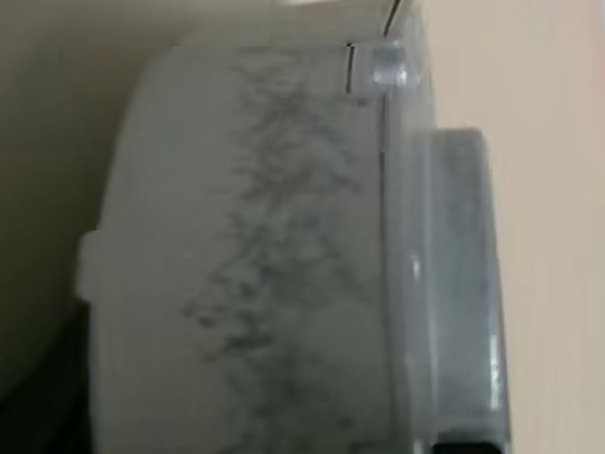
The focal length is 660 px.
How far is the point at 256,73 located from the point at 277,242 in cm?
2.0

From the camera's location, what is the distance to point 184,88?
0.070 meters

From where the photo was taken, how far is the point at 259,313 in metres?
0.059

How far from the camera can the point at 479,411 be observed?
0.064m

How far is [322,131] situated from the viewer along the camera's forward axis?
2.52 inches

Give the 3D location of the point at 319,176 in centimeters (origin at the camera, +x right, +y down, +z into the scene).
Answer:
(0.2, -0.5, 6.2)

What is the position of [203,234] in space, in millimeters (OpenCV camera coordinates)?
(-9, 1, 62)

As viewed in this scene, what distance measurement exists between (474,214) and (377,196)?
15mm

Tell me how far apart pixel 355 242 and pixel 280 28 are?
0.031 m

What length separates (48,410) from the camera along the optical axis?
0.065 m

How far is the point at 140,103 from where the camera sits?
71 mm

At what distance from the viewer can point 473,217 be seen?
69 mm

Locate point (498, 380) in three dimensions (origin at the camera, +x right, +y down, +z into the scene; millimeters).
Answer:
(20, 16, 65)

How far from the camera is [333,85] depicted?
6.7cm

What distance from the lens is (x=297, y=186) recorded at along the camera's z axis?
0.203ft

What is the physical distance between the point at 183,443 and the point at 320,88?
0.036 m

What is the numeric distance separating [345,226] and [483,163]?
0.023 m
